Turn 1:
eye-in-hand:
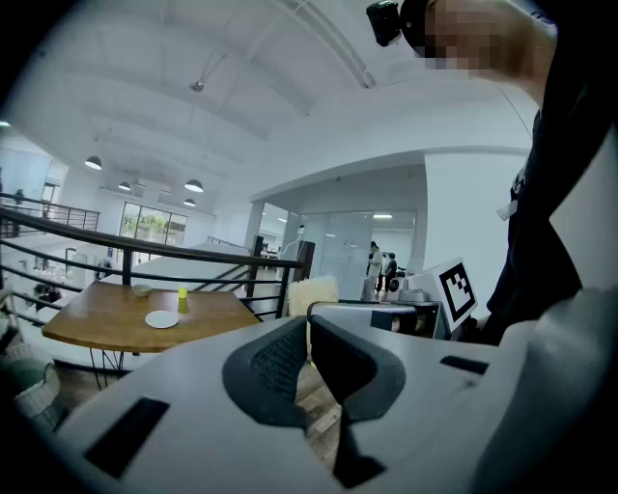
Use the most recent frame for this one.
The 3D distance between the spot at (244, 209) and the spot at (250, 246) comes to 1.02 m.
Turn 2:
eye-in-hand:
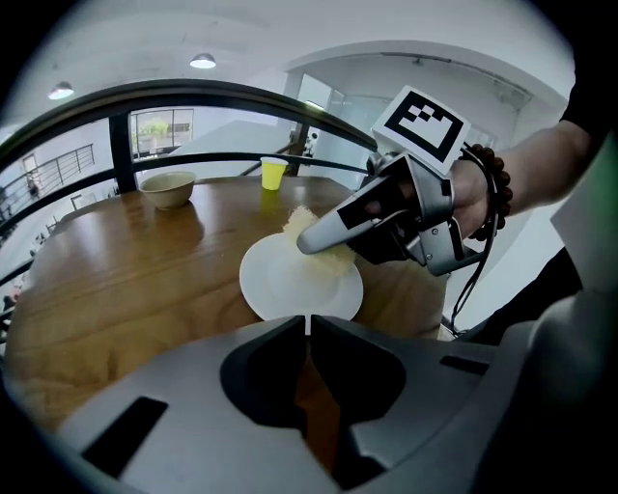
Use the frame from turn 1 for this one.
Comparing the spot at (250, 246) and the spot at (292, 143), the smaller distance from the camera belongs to the spot at (292, 143).
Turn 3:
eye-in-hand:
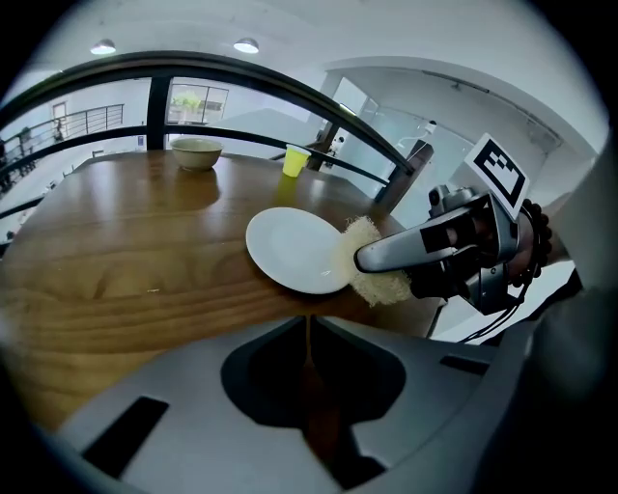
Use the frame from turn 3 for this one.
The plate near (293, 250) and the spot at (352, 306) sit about 0.10 m from each other.
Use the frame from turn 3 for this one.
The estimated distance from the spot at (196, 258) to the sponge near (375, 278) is 0.18 m.
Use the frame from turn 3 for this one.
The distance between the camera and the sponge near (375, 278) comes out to 0.13 m.
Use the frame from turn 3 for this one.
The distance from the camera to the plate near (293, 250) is 0.18 m.
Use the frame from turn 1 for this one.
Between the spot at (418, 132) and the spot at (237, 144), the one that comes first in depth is the spot at (418, 132).
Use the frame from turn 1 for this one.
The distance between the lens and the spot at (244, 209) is 3.73 m.
